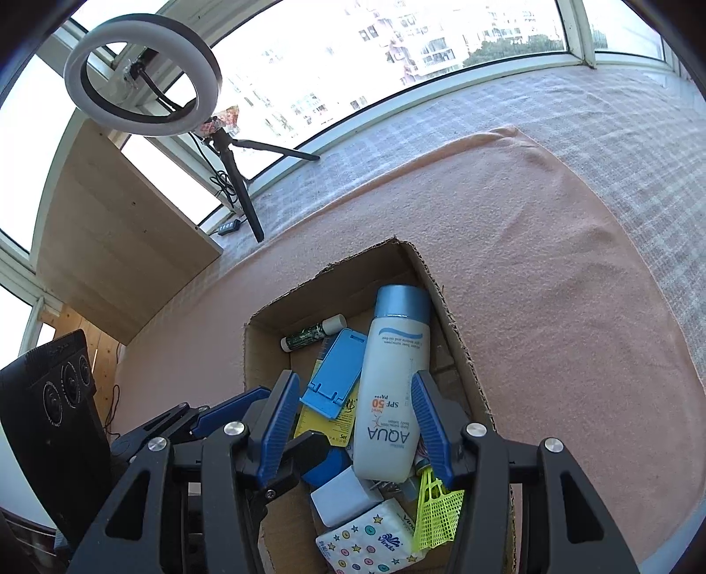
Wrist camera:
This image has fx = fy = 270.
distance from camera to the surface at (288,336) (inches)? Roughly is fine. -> 11 in.
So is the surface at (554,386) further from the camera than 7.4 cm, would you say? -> Yes.
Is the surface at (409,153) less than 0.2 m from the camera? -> No.
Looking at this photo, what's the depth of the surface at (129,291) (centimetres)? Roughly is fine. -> The camera is 49 cm from the surface at (129,291).
